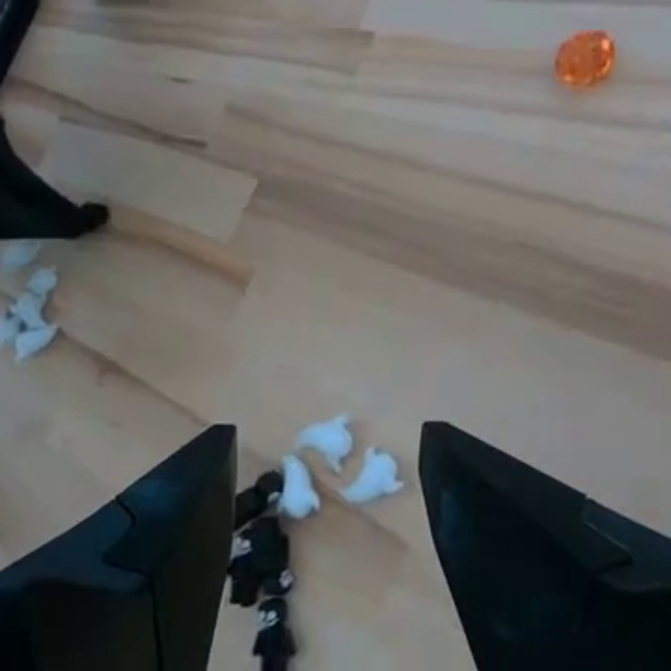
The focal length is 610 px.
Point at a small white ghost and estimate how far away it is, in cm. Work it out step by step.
Pixel: (377, 483)
Edge pixels: (364, 501), (391, 456)
Size in the image = √((391 − 364)² + (501 − 456)²) = 52 px
True size ≈ 2.3 cm
Depth = focal length × true size / size in the image = 610 × 2.3 / 52 = 27.0 cm
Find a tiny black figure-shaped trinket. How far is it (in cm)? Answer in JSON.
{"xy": [274, 606], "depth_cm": 27.2}
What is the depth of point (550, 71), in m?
0.28
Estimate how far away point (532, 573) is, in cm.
7.0
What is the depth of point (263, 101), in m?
0.36
